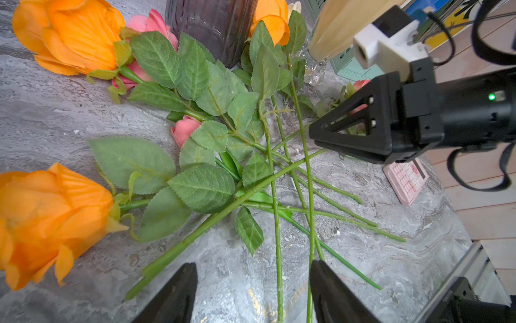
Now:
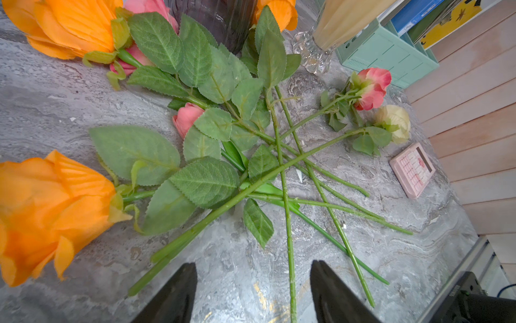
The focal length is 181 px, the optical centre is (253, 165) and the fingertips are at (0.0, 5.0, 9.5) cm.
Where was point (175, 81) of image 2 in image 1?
[173, 95]
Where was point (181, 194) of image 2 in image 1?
[177, 199]
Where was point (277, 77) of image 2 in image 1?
[270, 90]
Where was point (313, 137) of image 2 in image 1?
[308, 145]
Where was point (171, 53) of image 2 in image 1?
[170, 69]
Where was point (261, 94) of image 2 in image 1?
[256, 106]
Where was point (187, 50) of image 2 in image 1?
[185, 66]
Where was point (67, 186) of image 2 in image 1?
[68, 198]
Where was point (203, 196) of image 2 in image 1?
[198, 201]
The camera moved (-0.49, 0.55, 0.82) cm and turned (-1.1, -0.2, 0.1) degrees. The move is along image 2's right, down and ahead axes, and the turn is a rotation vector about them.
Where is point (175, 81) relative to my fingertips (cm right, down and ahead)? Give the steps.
In image 1: (173, 95)
Lens distortion: small
With the camera's turn undone = (173, 95) rotated by (1.1, 0.2, -0.1) degrees = (173, 91)
Parallax in y = 91 - 81 = 10 px
Pixels from centre = 91 - 165 = -74 px
Depth = (focal length * move down - pixels from centre * move ahead) / parallax = (181 * 0.55 - (-74) * 0.82) / 10 = (99.55 - (-60.68)) / 10 = 160.23 / 10 = 16.0 cm
Right of the camera ≈ -6.9 cm
Down from the camera ≈ -6.9 cm
Offset = (right, down, depth) - fingertips = (-6.9, -6.9, 16.0) - (0.0, 5.0, 9.5) = (-6.9, -11.9, 6.5) cm
Between the fingers? no
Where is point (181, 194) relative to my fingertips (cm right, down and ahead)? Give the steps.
In image 1: (177, 199)
Lens distortion: small
With the camera's turn undone = (177, 199) rotated by (1.1, 0.2, -0.1) degrees = (178, 195)
Parallax in x = 178 - 181 = -3 px, too small to triangulate
Depth ≈ 13.9 cm
Right of the camera = (x - centre x) * depth / focal length = (181 - 253) * 13.9 / 181 = -5.5 cm
Down from the camera = (y - centre y) * depth / focal length = (194 - 165) * 13.9 / 181 = 2.2 cm
Offset = (right, down, depth) - fingertips = (-5.5, 2.2, 13.9) - (0.0, 5.0, 9.5) = (-5.5, -2.8, 4.4) cm
Between the fingers? no
